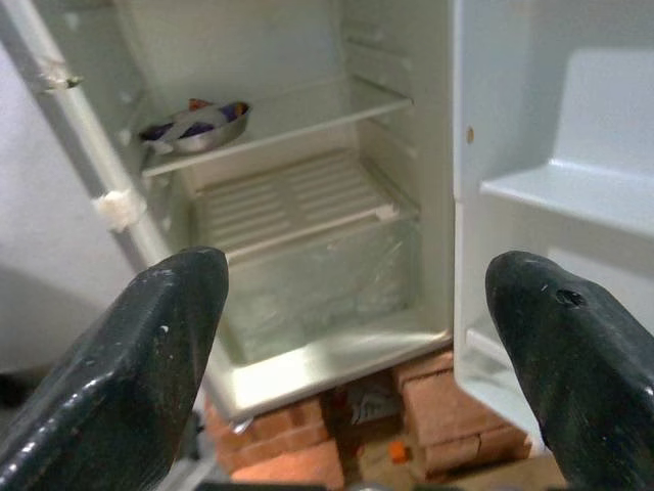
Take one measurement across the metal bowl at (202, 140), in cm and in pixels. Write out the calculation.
True span ≈ 10.4 cm
Opposite edges: (177, 153), (247, 117)
Apparent span = √((247 − 177)² + (153 − 117)²) = 79 px
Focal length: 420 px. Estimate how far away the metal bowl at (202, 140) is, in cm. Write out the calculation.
Distance from the camera = focal length × true span ÷ apparent span = 420 × 10.4 ÷ 79 = 55.3 cm
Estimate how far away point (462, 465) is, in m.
0.73
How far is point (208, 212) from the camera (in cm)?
72.5
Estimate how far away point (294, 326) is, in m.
0.74
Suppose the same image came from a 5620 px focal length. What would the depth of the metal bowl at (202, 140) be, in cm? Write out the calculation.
Distance from the camera = focal length × true span ÷ apparent span = 5620 × 10.4 ÷ 79 = 739.8 cm
